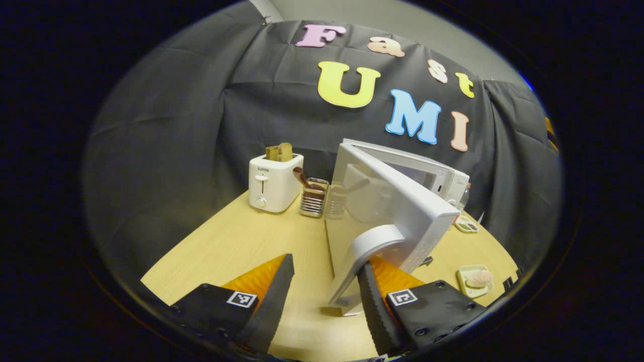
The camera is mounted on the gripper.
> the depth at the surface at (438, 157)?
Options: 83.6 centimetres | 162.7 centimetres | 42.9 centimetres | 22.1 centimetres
83.6 centimetres
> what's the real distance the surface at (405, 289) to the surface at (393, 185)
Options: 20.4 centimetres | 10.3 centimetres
10.3 centimetres
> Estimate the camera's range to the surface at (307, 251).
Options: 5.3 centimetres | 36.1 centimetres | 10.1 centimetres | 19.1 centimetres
36.1 centimetres
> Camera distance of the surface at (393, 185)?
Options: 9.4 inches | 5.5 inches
5.5 inches
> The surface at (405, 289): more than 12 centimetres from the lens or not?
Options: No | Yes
No
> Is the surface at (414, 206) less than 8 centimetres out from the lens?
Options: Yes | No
No
